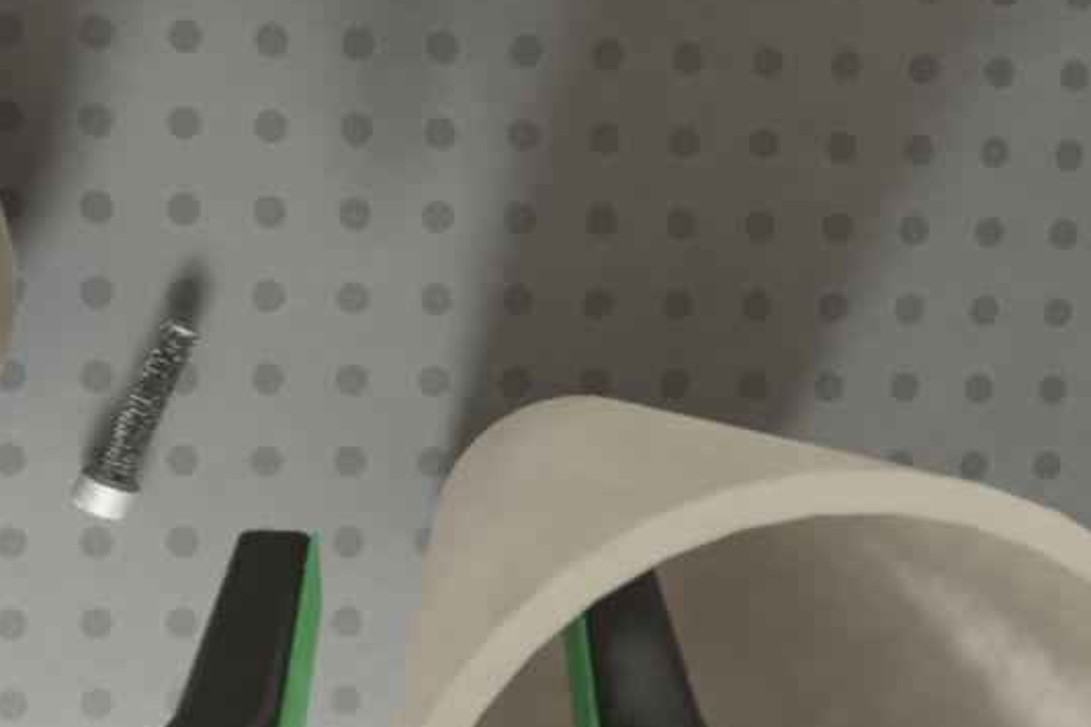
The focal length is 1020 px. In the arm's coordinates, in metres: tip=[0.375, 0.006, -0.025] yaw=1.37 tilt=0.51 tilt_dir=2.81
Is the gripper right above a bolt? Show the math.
Bolt: pixel (136, 426)
Going straight down, the gripper lands at: (435, 532)
Offset right in the picture ≈ -0.045 m
Offset up in the picture ≈ 0.009 m
Picture right, in the arm's axes = (cos(yaw), sin(yaw)) = (cos(1.37), sin(1.37)) = (0.199, 0.980)
Picture up, in the arm's axes = (-sin(yaw), cos(yaw)) = (-0.980, 0.199)
Move = offset right × picture right + offset up × picture up = -0.045 × (0.199, 0.980) + 0.009 × (-0.980, 0.199) = (-0.018, -0.042) m
Target = tip + move = (0.375, 0.006) + (-0.018, -0.042) = (0.357, -0.036) m
Length of the move = √((-0.018)² + (-0.042)²) = 0.046 m
Lined up (within 0.02 m)? 0.046 ≥ 0.02, so no
